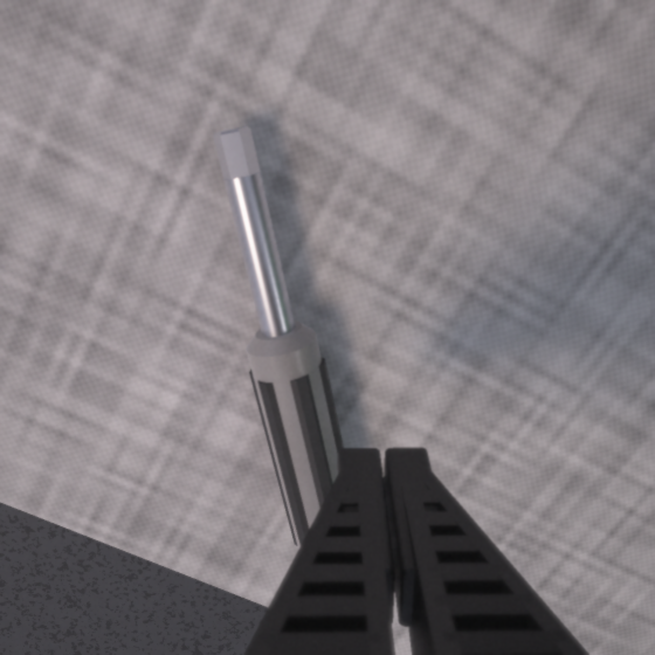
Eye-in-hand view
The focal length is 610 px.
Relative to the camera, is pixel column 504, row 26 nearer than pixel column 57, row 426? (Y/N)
Y
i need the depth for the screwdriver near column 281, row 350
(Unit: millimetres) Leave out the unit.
145
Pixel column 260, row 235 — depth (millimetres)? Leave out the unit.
139
